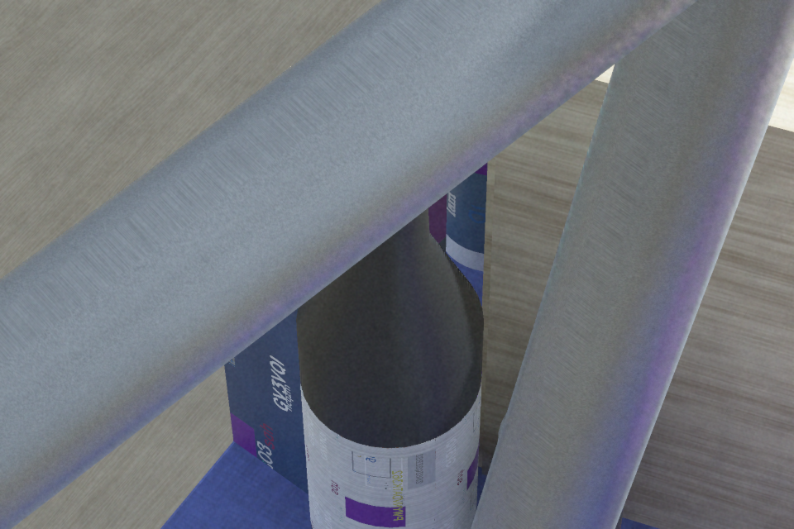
Input: Could you estimate how far the bottle at <393, 389> is from the camera (centimeters)? Digits only.
Output: 85.6
Input: What distance is the spot at pixel <489, 303> from the camera at (centimeters)? Digits only.
Output: 94.5
Input: Given 30 cm, is the spot at pixel <614, 83> nearer the camera than that?
Output: No.
